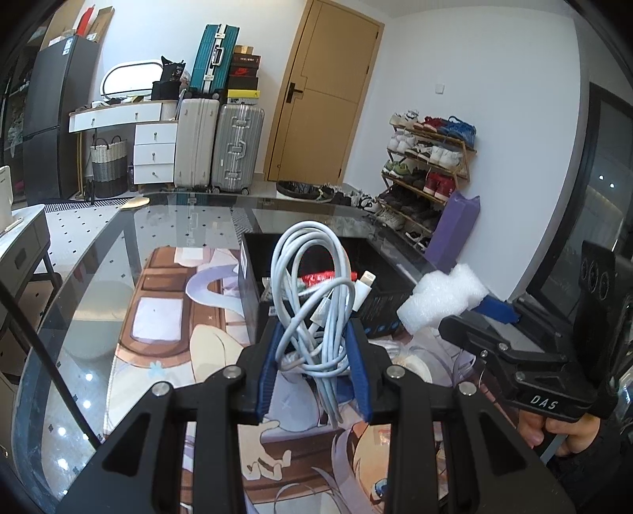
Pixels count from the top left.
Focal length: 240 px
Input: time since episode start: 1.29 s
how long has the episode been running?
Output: 1.29 s
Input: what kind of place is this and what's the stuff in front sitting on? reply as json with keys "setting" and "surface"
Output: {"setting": "a room in a home", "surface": "glass table with a cartoon-printed mat"}
Input: Can you see whether pixel column 148, row 202 or the black box at column 249, row 272 is farther from the camera?
Output: The farther one is pixel column 148, row 202.
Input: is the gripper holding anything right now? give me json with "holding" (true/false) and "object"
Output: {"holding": true, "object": "coiled white cable"}
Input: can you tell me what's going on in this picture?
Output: a black gripper with blue pads holds a bundled white cable above a black bin on a glass table, with suitcases, a door and a shoe rack in the background and someone's hand on another gripper at the right.
Input: Would you say the printed mat at column 166, row 328 or pixel column 402, row 62 is farther from the camera?
Output: pixel column 402, row 62
